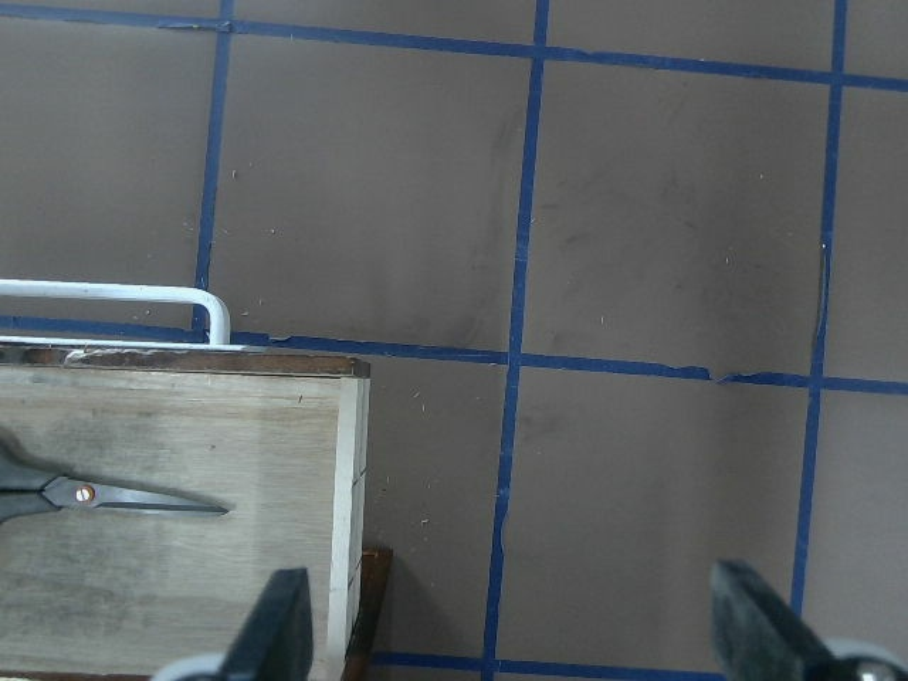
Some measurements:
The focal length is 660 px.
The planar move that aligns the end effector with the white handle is 25.8 cm left and 6.7 cm up.
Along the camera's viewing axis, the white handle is 35.9 cm out.
